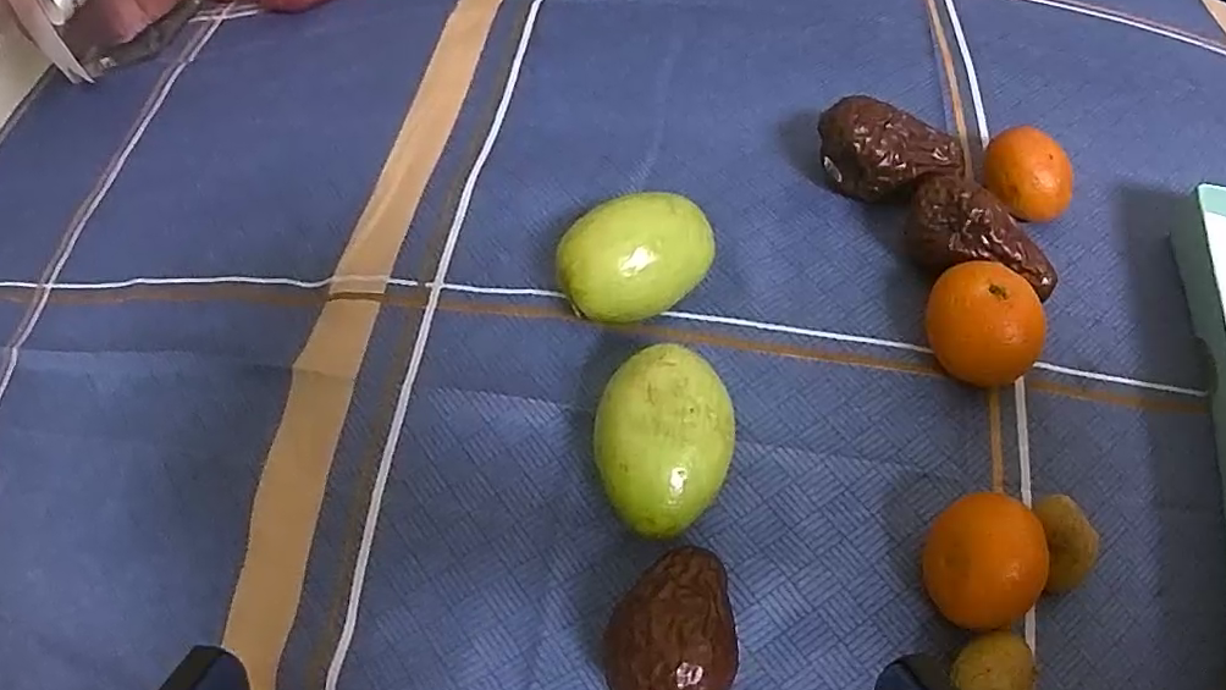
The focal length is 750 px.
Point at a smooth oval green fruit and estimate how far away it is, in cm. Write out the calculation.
Pixel: (667, 408)
Edge pixels: (664, 345), (664, 536)
Size in the image = 536 - 345 = 191 px
Real size ≈ 5.0 cm
Depth = focal length * real size / size in the image = 750 * 5.0 / 191 = 19.6 cm
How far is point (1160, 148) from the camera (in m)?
0.221
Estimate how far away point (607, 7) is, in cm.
31.2
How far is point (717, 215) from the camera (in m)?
0.249
